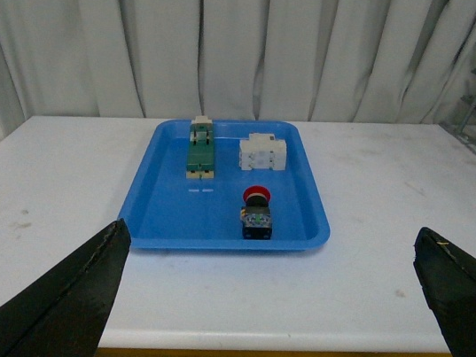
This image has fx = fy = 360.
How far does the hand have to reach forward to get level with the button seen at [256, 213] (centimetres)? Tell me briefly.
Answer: 27.1 cm.
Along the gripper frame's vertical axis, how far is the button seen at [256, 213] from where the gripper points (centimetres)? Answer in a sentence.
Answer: Move 22.6 cm down.
